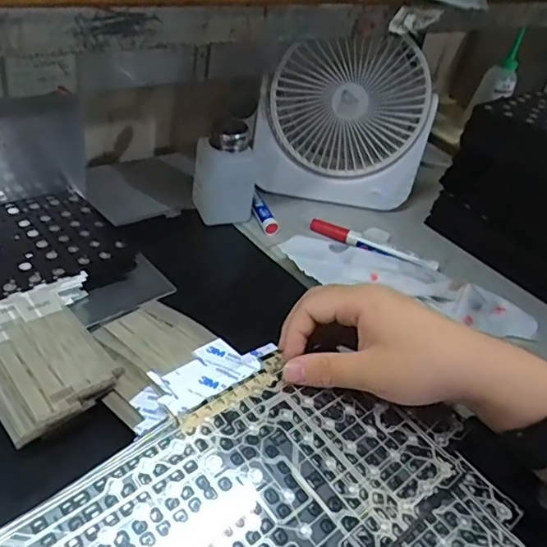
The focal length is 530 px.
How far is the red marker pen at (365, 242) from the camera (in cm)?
56.4
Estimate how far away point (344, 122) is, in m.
0.560
